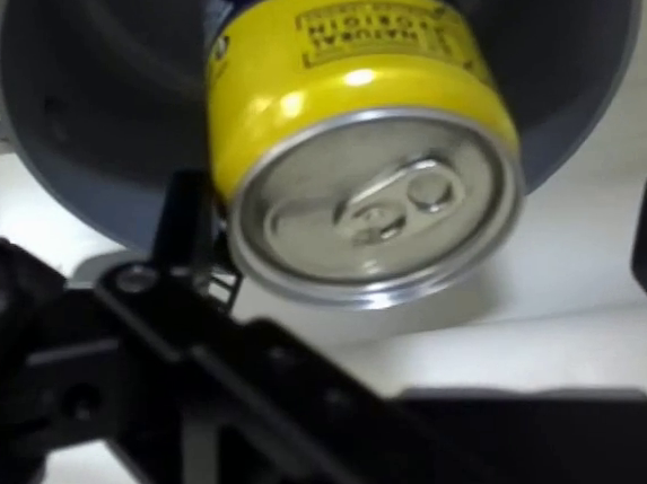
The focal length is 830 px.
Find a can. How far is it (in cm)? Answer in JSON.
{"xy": [360, 124], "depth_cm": 13.3}
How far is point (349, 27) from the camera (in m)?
0.142
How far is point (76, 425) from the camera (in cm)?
11.4
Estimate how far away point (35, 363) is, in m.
0.108
